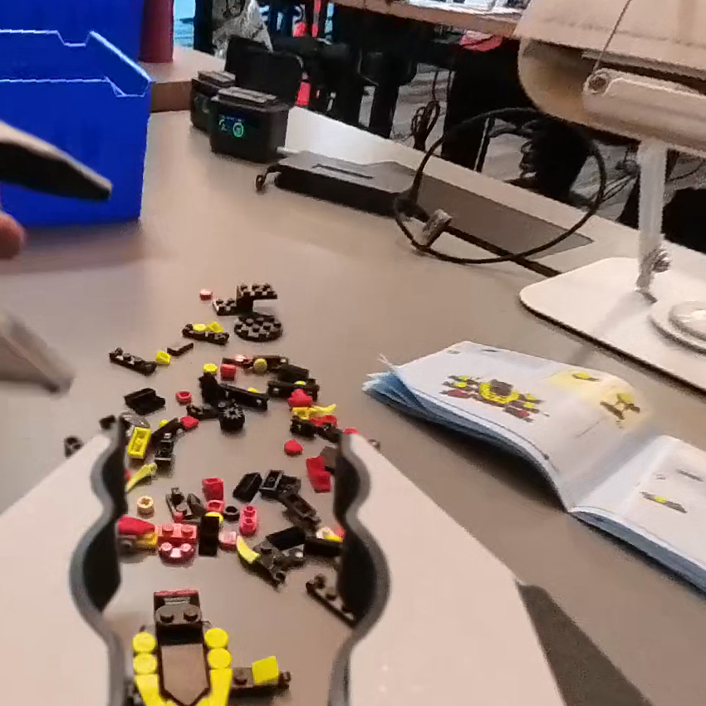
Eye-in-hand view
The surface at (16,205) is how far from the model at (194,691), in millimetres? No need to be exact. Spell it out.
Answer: four hundred fifty millimetres
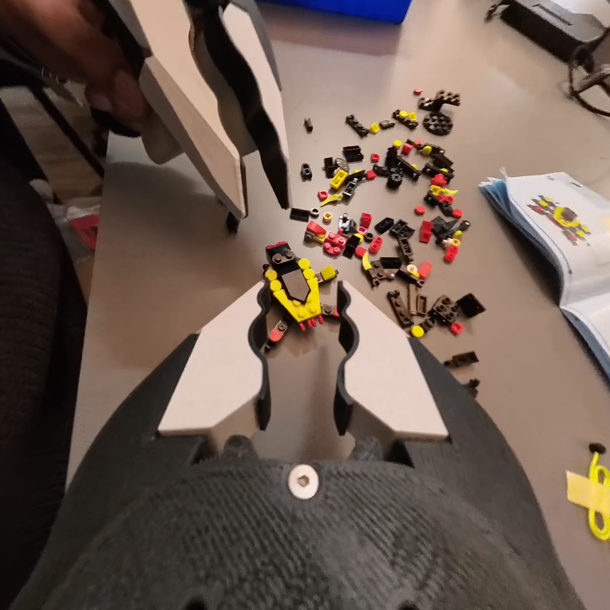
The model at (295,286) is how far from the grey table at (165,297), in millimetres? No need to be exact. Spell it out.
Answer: ninety-three millimetres
